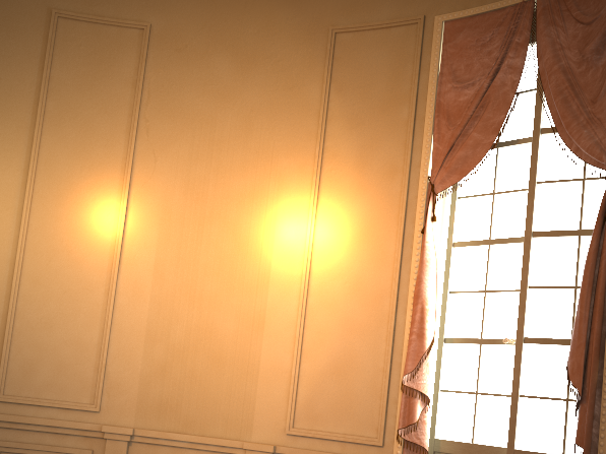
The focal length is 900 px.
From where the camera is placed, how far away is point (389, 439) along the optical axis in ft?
18.1

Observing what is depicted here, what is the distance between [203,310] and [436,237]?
1671 millimetres

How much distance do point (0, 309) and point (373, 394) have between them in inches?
104

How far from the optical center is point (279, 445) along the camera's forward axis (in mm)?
5854

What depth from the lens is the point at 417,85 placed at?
5959 millimetres

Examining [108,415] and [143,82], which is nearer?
[108,415]

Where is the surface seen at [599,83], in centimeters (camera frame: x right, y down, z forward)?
(162, -78, 504)

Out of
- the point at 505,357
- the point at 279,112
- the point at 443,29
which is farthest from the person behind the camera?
the point at 279,112

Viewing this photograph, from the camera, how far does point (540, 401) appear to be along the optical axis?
5019 millimetres

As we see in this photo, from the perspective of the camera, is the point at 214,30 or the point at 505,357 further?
the point at 214,30

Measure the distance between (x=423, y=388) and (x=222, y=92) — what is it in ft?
8.49

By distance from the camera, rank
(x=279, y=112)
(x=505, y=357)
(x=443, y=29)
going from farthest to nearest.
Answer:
(x=279, y=112) > (x=443, y=29) > (x=505, y=357)

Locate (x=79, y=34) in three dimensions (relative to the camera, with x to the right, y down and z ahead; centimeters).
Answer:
(-161, -139, 662)

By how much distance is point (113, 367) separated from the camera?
6189 millimetres

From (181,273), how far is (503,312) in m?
2.24

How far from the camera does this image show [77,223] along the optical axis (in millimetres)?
6370

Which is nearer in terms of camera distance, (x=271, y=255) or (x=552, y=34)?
(x=552, y=34)

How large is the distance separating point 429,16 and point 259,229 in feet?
5.90

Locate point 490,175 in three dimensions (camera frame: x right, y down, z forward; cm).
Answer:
(118, -32, 575)

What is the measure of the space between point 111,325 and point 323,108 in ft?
6.91

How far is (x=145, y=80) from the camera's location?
21.6 feet

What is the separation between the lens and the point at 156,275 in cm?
631

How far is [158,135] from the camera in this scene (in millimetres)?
6511
